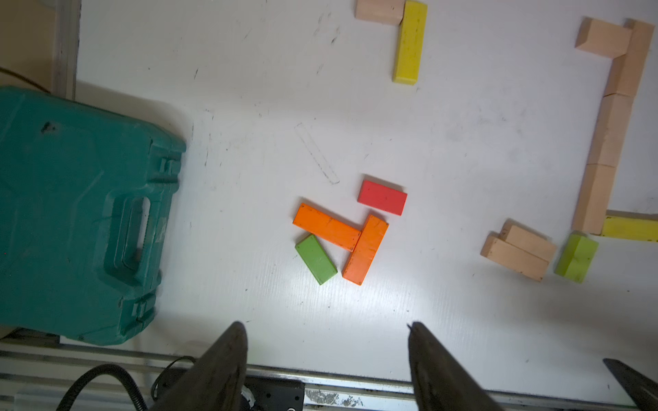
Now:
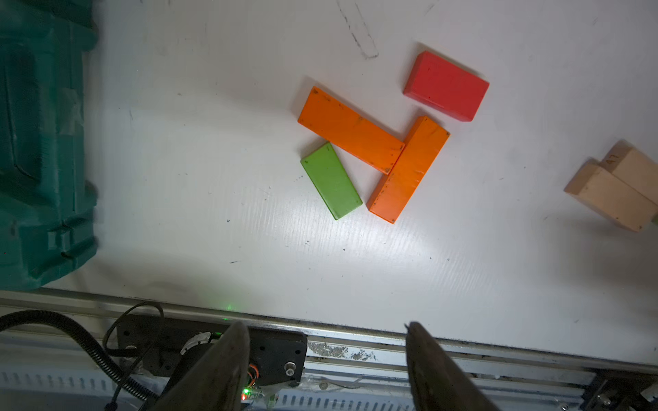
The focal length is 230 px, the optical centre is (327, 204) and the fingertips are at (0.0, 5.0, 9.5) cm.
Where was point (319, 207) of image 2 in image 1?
[309, 276]
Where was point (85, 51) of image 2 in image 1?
[173, 194]
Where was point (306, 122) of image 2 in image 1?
[297, 223]
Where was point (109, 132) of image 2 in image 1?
[176, 235]
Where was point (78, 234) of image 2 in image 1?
[148, 305]
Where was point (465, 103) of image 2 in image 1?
[394, 206]
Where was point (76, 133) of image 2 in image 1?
[161, 240]
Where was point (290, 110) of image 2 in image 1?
[288, 216]
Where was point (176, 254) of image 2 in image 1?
[208, 317]
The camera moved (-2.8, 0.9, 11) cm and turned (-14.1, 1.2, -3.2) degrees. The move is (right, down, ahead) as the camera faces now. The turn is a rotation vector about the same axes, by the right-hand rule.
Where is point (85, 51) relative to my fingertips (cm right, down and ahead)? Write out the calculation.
In image 1: (173, 194)
Lens distortion: small
Without the rotation = (173, 194) rotated by (14.1, -1.2, 3.2) degrees = (161, 125)
Disparity in x = 161 - 85 = 76 px
Pixels from centre = 161 - 327 = -166 px
Depth = (focal length * move right - pixels from centre * move ahead) / disparity = (230 * (-2.8) - (-166) * 11) / 76 = (-644 - (-1826)) / 76 = 1182 / 76 = 15.6 cm
Right of the camera ~ -16.5 cm
Down from the camera ~ -9.8 cm
Offset = (right, down, depth) - fingertips = (-16.5, -9.8, 15.6) - (0.0, 5.0, 9.5) = (-16.5, -14.8, 6.1) cm
Between the fingers? no
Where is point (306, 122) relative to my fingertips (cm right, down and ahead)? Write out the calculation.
In image 1: (297, 223)
Lens distortion: small, but non-square pixels can throw off triangulation
Depth ~ 18.5 cm
Right of the camera ~ -1.7 cm
Down from the camera ~ -6.2 cm
Offset = (right, down, depth) - fingertips = (-1.7, -6.2, 18.5) - (0.0, 5.0, 9.5) = (-1.7, -11.2, 9.0) cm
Between the fingers? no
